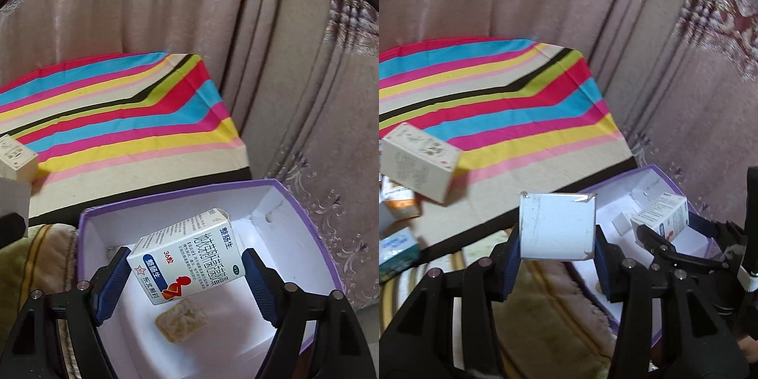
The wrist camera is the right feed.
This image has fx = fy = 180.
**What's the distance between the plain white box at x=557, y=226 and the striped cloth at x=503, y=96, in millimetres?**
The real-world distance between the plain white box at x=557, y=226 and the striped cloth at x=503, y=96 is approximately 430 millimeters.

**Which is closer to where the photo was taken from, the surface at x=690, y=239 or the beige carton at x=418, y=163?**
The nearer to the camera, of the surface at x=690, y=239 and the beige carton at x=418, y=163, is the beige carton at x=418, y=163.

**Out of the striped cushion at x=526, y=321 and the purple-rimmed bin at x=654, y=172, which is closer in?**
Of the purple-rimmed bin at x=654, y=172 and the striped cushion at x=526, y=321, the one nearer the lens is the striped cushion.

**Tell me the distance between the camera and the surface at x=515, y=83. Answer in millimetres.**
The distance between the lens and the surface at x=515, y=83 is 450 millimeters.

